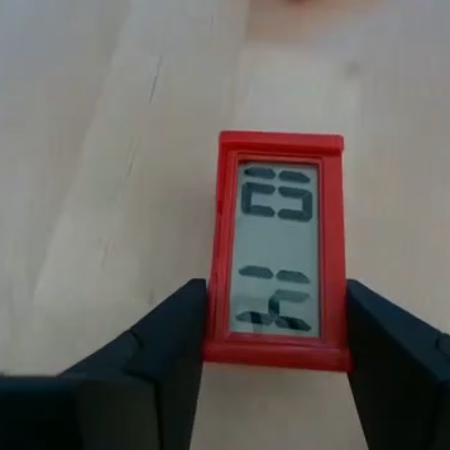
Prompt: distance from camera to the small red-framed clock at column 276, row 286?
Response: About 0.097 metres

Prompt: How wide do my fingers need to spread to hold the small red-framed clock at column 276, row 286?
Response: About 0.032 metres

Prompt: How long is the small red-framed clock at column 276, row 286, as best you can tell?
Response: About 0.058 metres

